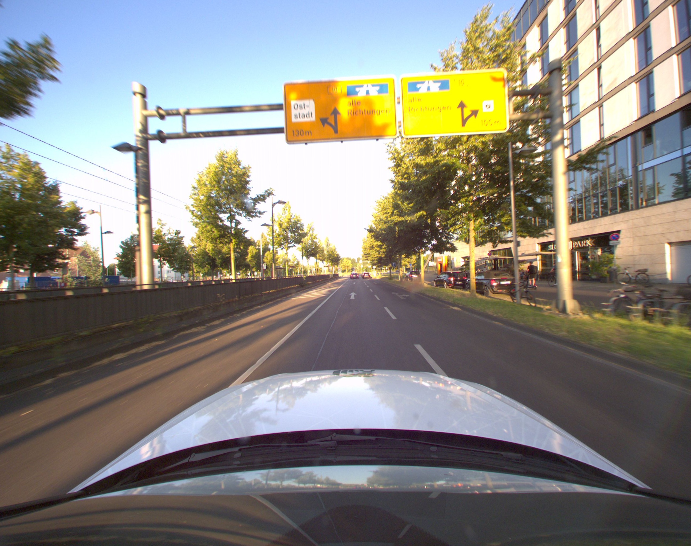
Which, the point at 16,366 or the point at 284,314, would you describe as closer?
the point at 16,366

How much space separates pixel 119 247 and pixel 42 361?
37.7 m

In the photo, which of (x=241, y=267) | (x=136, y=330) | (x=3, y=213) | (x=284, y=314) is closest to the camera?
(x=136, y=330)

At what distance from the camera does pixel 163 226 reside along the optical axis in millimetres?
23368

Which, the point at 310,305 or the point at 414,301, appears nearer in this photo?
the point at 310,305

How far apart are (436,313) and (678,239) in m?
17.0

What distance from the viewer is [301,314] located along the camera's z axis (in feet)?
33.0

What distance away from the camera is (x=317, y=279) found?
3701 cm

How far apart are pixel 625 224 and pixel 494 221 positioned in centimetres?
1297

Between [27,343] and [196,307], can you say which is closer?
[27,343]

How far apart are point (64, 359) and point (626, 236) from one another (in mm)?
27678

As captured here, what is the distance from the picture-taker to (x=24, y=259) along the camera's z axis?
22130 millimetres

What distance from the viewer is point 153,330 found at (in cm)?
677

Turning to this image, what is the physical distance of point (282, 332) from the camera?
6.93 metres

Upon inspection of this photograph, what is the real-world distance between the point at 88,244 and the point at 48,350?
50.4 m

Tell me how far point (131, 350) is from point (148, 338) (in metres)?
0.59

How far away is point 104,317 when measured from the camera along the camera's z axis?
565 cm

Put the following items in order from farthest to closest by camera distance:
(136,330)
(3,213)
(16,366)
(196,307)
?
(3,213), (196,307), (136,330), (16,366)

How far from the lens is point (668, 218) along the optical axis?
1540 cm

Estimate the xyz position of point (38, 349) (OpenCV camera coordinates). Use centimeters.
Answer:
(-541, 133, 448)

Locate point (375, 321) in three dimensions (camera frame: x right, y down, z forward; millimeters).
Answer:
(829, 1589, 8409)

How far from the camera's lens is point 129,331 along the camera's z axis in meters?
6.08

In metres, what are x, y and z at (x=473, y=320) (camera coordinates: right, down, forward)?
(4.02, 1.57, 8.47)
